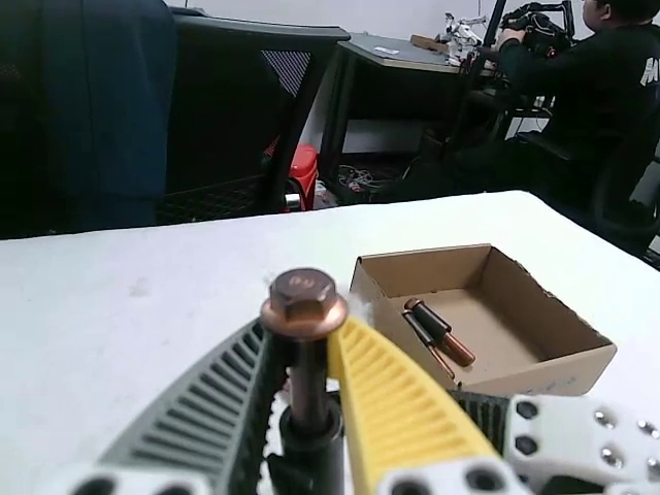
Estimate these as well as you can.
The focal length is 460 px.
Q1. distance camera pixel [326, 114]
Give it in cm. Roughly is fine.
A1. 208 cm

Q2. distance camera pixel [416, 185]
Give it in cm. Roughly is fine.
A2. 172 cm

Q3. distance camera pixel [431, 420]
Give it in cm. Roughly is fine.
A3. 8 cm

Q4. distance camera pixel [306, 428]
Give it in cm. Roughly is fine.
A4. 13 cm

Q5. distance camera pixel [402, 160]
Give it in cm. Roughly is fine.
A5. 235 cm

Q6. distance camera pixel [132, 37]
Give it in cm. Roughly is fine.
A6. 45 cm

